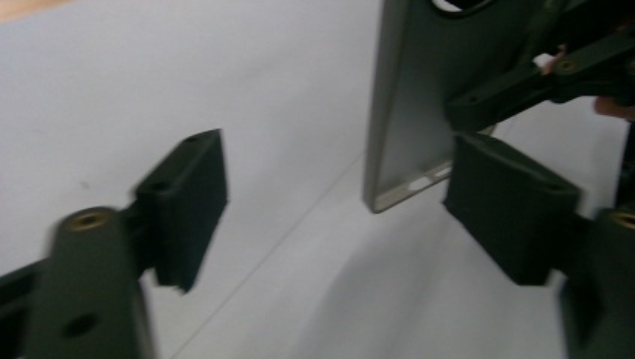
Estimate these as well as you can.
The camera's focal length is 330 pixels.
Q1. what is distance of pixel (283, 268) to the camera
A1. 8.1 in

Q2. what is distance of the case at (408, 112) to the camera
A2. 5.7 in

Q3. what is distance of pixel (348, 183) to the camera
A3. 9.8 in

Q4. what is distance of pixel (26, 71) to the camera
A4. 9.8 in

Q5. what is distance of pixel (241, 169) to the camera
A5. 9.4 in

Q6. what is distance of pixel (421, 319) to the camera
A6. 8.0 in

